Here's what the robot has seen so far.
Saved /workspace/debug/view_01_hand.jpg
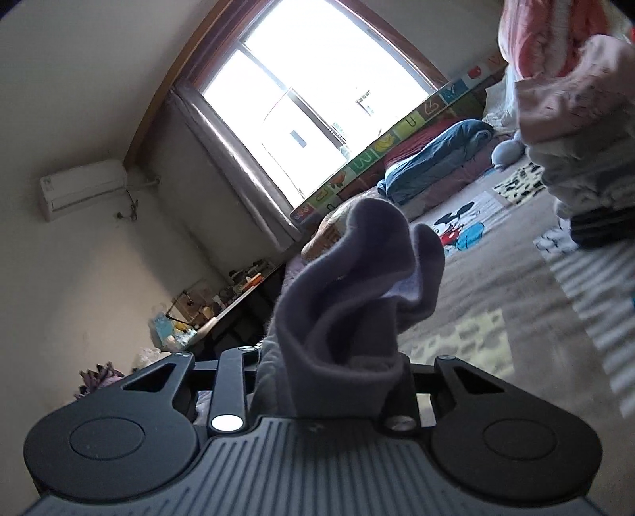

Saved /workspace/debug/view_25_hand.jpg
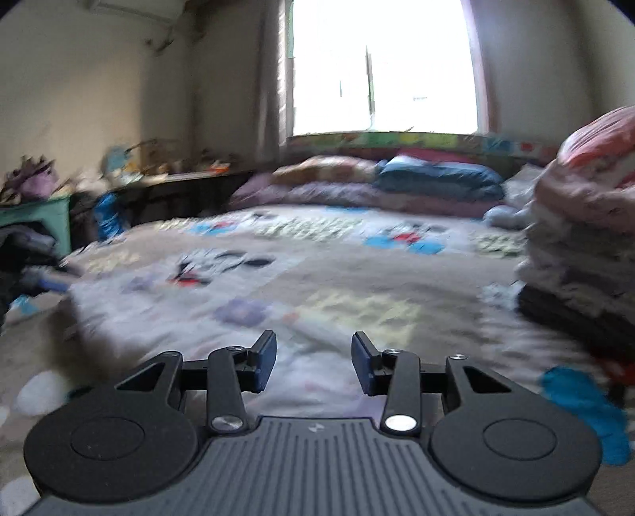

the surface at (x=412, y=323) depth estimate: 30.0cm
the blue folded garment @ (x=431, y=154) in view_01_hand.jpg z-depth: 105.8cm
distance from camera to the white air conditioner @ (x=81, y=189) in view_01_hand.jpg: 164.3cm
